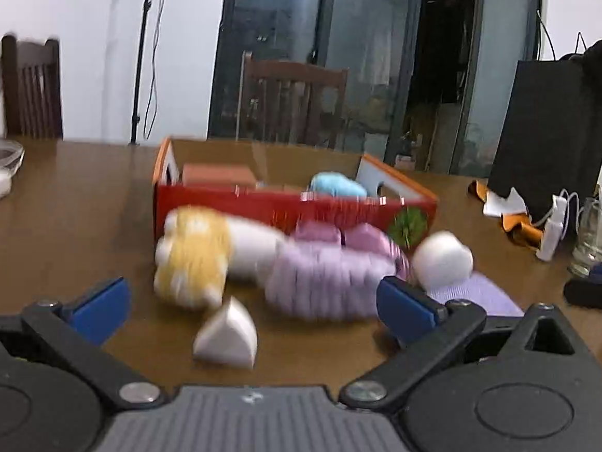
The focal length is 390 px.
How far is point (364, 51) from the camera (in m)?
2.232
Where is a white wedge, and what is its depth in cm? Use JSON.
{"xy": [228, 337], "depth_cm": 24.2}
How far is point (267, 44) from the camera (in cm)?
214.2
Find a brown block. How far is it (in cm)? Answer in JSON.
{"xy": [218, 176], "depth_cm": 54.0}
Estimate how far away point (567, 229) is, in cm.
56.0
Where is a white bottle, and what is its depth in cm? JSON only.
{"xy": [555, 233], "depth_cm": 44.3}
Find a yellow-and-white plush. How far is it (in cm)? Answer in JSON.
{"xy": [194, 261], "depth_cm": 28.6}
